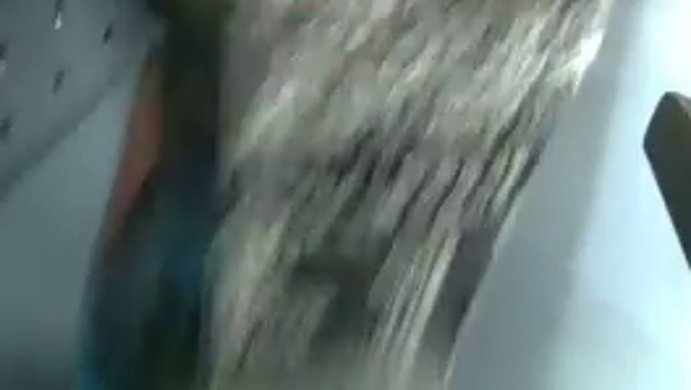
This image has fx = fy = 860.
Query: Does the surface at (650, 370) or the surface at (582, 231) sit farther from the camera?
Result: the surface at (582, 231)
Query: Tell me how far into the scene the surface at (530, 221) sits, measured from the camera.
Result: 286 mm
Query: I'm checking: the surface at (30, 236) further than 94 mm from the camera?
Result: yes
Query: Estimate the distance between the camera and the surface at (658, 331).
Result: 263 mm
Query: Please report the distance between the lens and the surface at (663, 294).
Result: 275 mm
